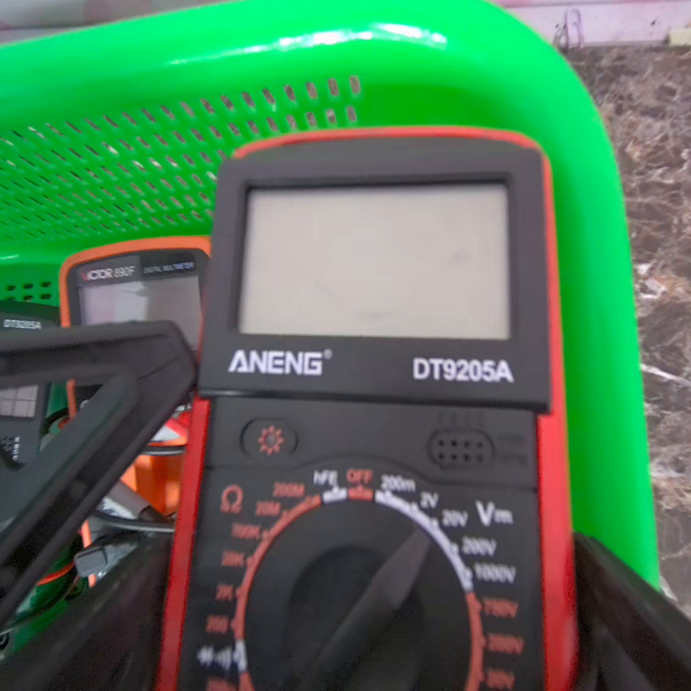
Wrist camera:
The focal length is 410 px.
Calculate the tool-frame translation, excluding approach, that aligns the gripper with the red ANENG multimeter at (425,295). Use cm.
1.2 centimetres right, then 5.6 centimetres up
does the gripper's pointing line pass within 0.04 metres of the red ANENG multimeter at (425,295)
No
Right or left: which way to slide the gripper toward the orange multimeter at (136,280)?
Left
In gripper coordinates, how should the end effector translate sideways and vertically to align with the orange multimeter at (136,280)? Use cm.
9.9 centimetres left, then 2.9 centimetres up
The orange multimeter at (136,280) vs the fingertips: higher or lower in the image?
Higher
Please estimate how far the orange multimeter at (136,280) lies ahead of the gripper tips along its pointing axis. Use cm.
About 9.9 centimetres
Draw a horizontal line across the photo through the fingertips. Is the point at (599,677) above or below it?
Below
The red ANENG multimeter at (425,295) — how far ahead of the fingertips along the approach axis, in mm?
About 16 millimetres
